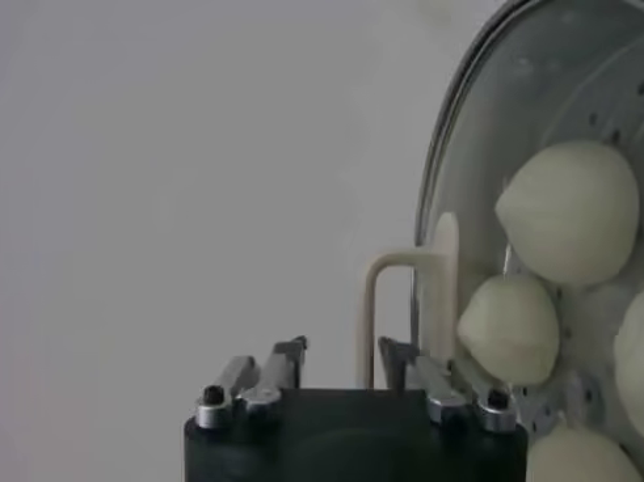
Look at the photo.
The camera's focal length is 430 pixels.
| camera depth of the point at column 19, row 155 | 20 inches |
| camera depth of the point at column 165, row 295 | 20 inches |
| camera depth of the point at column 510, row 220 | 10 inches |
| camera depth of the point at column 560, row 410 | 11 inches |
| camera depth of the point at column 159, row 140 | 20 inches |
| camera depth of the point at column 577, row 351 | 10 inches |
